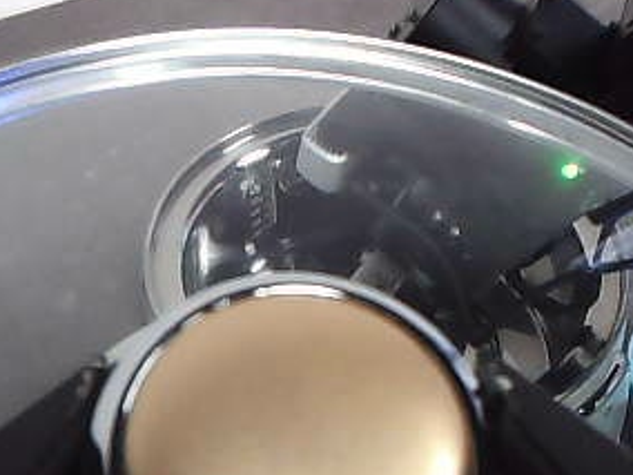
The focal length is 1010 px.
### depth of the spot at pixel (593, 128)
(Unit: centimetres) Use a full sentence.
The camera sees the spot at pixel (593, 128) at a depth of 22.7 cm.

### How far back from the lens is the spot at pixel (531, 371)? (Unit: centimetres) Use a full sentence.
From the viewpoint of this photo, the spot at pixel (531, 371) is 33.5 cm away.

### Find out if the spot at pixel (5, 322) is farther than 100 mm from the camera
yes

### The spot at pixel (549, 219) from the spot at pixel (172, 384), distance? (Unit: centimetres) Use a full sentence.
Taking depth into account, the spot at pixel (549, 219) and the spot at pixel (172, 384) are 15.3 cm apart.

